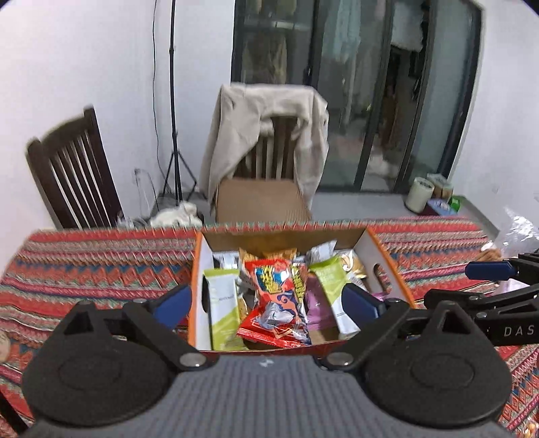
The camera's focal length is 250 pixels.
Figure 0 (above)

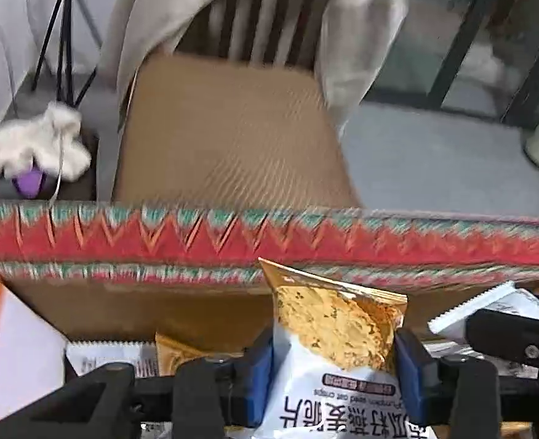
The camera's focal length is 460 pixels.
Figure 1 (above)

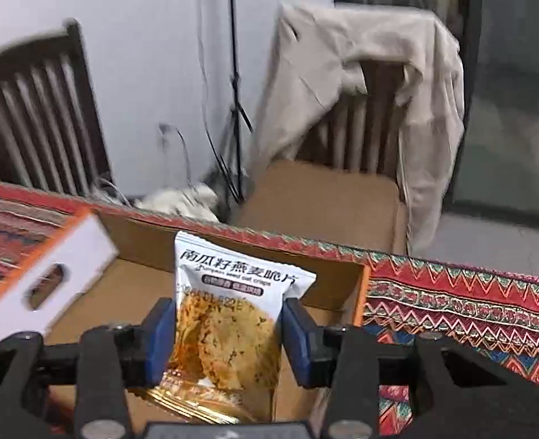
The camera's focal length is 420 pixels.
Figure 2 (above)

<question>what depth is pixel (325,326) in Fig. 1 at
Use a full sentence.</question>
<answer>Looking through the camera, pixel (325,326) in Fig. 1 is about 14.5 centimetres away.</answer>
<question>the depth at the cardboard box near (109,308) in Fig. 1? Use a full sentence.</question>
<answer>Relative to the camera, the cardboard box near (109,308) in Fig. 1 sits at a depth of 21.6 centimetres.</answer>
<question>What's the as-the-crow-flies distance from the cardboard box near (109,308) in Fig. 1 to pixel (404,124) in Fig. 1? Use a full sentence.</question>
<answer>From the cardboard box near (109,308) in Fig. 1 to pixel (404,124) in Fig. 1 it is 177.6 centimetres.</answer>
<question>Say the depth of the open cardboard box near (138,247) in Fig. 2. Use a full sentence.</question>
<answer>The z-distance from the camera to the open cardboard box near (138,247) in Fig. 2 is 47.5 centimetres.</answer>
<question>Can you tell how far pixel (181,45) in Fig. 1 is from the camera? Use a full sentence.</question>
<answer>The camera is separated from pixel (181,45) in Fig. 1 by 88.1 centimetres.</answer>
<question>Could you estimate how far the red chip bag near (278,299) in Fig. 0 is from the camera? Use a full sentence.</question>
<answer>From where the picture was taken, the red chip bag near (278,299) in Fig. 0 is about 34.2 centimetres away.</answer>
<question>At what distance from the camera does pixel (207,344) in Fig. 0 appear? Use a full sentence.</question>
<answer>The distance between the lens and pixel (207,344) in Fig. 0 is 29.6 centimetres.</answer>
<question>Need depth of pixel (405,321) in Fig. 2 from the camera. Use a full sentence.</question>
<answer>Judging by eye, pixel (405,321) in Fig. 2 is 41.9 centimetres from the camera.</answer>
